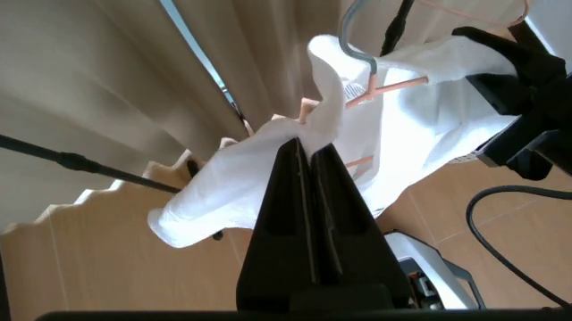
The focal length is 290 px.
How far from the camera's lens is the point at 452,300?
97.6cm

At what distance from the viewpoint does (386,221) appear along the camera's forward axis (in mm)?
1256

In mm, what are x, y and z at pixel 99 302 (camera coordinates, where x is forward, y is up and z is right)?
(1299, -643, -829)

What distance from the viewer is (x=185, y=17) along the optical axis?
59.8 centimetres

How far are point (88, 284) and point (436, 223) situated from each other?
158.8 centimetres

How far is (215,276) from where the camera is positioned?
4.176ft

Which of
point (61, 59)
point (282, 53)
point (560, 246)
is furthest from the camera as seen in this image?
point (560, 246)

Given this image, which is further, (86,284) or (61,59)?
(86,284)

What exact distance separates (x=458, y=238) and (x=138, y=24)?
135.0 cm

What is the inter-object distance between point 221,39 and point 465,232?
3.951 feet

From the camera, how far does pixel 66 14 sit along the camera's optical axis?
519 millimetres

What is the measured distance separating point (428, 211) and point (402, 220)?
0.389 ft

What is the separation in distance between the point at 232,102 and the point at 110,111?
0.396m

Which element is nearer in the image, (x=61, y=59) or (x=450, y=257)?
(x=61, y=59)

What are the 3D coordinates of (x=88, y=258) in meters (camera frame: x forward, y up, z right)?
(1.362, -0.462, -0.919)

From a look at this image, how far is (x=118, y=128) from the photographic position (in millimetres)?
910

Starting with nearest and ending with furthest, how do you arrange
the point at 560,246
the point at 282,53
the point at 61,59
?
1. the point at 61,59
2. the point at 282,53
3. the point at 560,246

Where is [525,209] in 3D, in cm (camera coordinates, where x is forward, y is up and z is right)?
(120.9, -20.8, 101.7)

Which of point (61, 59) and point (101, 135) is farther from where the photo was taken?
point (101, 135)

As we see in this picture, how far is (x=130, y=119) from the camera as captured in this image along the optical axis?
36.04 inches

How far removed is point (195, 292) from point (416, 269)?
909 millimetres

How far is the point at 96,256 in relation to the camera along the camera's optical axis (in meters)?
1.359

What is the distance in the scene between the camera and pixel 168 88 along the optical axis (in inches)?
33.55
